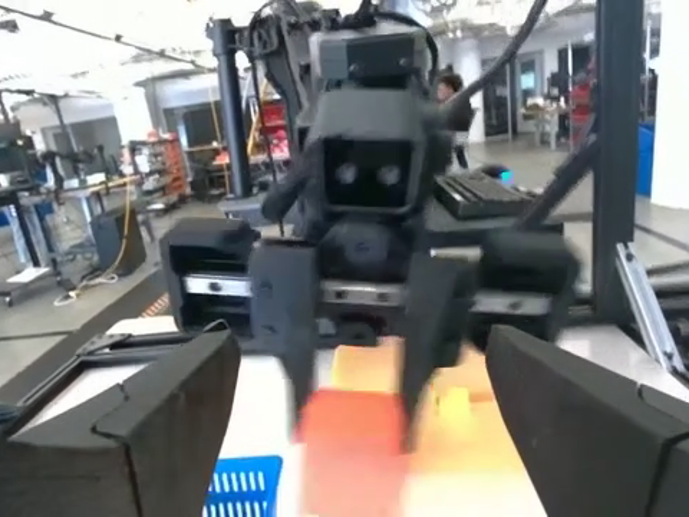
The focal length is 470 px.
I'd like the distance from the camera to the spot at 137,297. No need to be exact.
Answer: 3.56 m
Is the spot at 294,313 at a shallower depth than the spot at 383,414? Yes or no?
Answer: no
Quick one: depth of the spot at 200,276? No need to be exact.
Answer: 0.22 m
